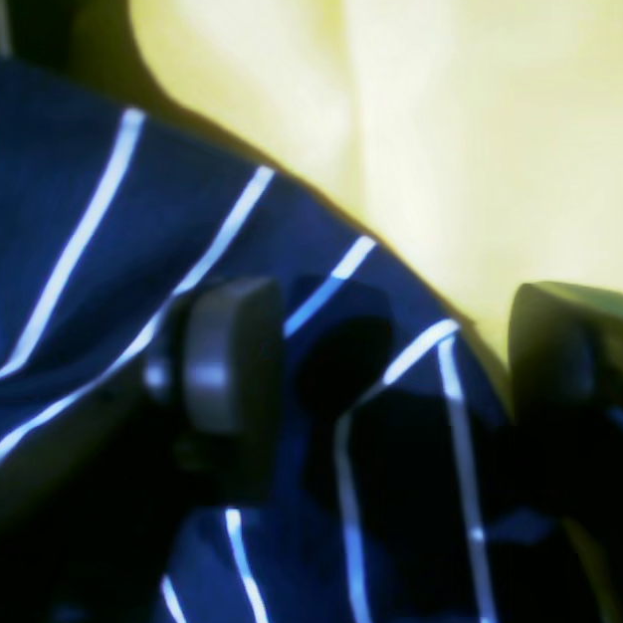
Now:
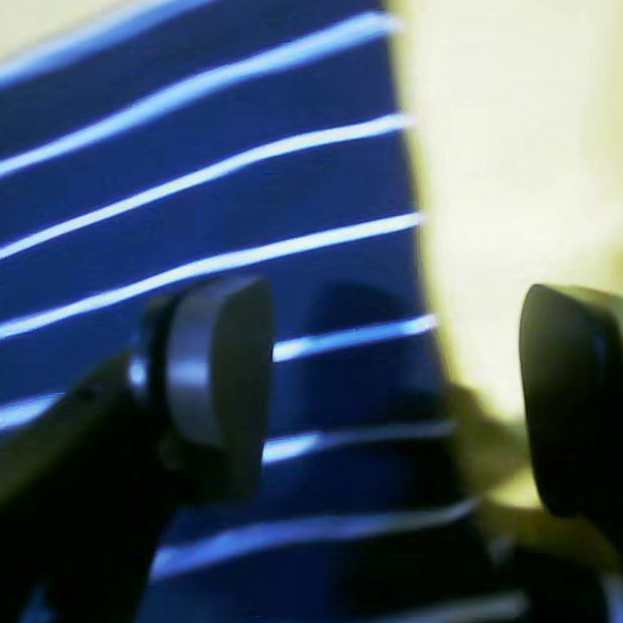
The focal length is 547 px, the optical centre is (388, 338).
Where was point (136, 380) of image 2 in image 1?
on the gripper
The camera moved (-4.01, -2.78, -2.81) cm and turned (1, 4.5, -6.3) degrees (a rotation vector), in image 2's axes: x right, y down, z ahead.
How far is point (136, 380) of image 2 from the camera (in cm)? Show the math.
In image 1: it moves with the camera, so can't triangulate
Depth ≈ 8.0 cm
